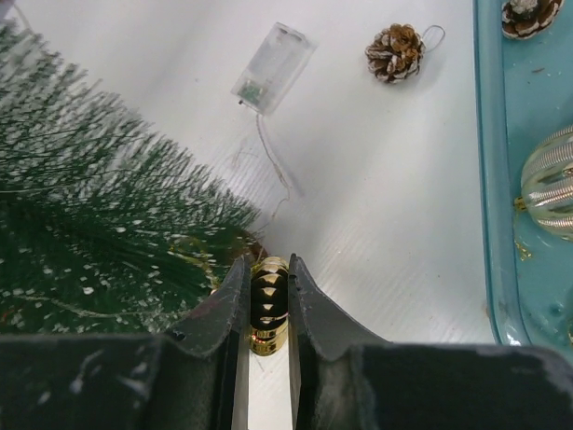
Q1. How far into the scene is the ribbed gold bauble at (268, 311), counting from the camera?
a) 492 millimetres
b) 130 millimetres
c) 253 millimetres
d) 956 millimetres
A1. b

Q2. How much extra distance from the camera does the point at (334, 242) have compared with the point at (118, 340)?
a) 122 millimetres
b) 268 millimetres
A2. b

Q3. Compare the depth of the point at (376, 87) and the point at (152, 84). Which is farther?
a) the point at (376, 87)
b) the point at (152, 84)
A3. b

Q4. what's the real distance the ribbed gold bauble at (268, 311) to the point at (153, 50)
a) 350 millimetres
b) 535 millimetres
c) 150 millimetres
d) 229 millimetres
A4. a

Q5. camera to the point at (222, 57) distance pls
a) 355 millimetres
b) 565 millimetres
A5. a

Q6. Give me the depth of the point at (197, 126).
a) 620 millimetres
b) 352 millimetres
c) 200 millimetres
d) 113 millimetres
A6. b

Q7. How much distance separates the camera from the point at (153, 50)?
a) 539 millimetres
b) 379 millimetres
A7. b

